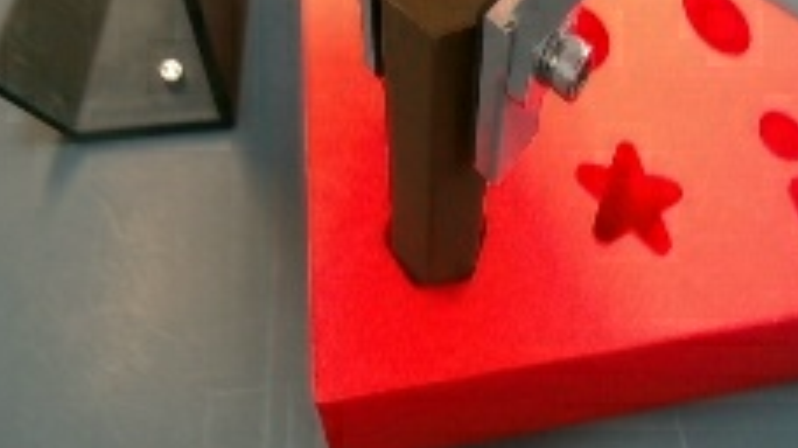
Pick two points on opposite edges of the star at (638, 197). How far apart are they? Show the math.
Actual span ≈ 3.0 cm
Opposite edges: (587, 187), (672, 205)
Span in the image = sqrt((672 - 587)^2 + (205 - 187)^2) = 87 px
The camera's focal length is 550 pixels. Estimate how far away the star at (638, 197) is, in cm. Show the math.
Depth = focal length * actual span / span in the image = 550 * 3.0 / 87 = 19.0 cm
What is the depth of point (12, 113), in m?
0.27
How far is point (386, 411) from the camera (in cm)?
17.1
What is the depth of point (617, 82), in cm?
22.0
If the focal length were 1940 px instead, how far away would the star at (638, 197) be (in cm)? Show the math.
Depth = focal length * actual span / span in the image = 1940 * 3.0 / 87 = 66.9 cm
